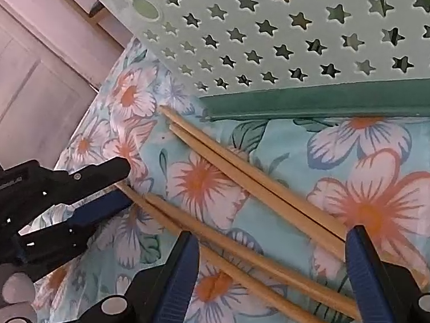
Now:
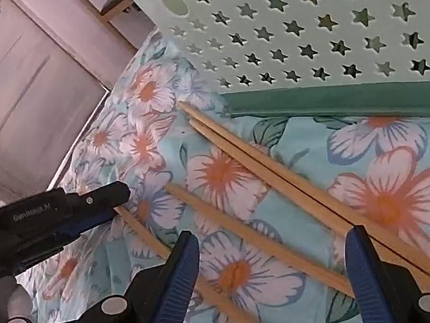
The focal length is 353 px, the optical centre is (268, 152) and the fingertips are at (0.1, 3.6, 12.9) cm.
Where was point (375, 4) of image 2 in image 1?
[351, 0]
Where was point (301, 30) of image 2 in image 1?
[274, 30]
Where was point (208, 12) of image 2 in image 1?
[178, 15]
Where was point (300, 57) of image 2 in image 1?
[275, 58]
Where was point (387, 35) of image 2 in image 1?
[365, 32]
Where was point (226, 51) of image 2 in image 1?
[200, 54]
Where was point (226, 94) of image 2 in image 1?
[205, 98]
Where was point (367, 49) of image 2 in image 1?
[345, 47]
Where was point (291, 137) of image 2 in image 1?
[270, 141]
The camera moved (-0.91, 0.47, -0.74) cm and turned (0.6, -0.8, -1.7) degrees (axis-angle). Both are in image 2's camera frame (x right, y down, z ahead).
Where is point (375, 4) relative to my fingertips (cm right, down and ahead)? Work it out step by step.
In image 1: (351, 0)
Lens distortion: too large to triangulate
Depth ≈ 13.1 cm
Right of the camera ≈ 4.4 cm
Down from the camera ≈ -6.0 cm
Offset = (right, down, depth) - fingertips = (4.4, -6.0, 13.1) - (0.1, 3.6, 12.9) = (4.3, -9.6, 0.2) cm
Between the fingers? no
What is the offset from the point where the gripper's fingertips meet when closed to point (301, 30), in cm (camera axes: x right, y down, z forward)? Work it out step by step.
In image 1: (274, 30)
Lens distortion: small
Without the rotation = (274, 30) rotated by (-0.6, 0.8, 1.7) degrees = (282, 34)
Disparity in x = 282 - 301 = -19 px
Pixels from centre = 282 - 268 = 14 px
Depth = (focal length * move right - pixels from centre * move ahead) / disparity = (353 * (-0.91) - 14 * (-0.74)) / (-19) = (-321.23 - (-10.36)) / (-19) = -310.87 / (-19) = 16.4 cm
Right of the camera ≈ 1.6 cm
Down from the camera ≈ -5.9 cm
Offset = (right, down, depth) - fingertips = (1.6, -5.9, 16.4) - (0.1, 3.6, 12.9) = (1.5, -9.5, 3.5) cm
Between the fingers? no
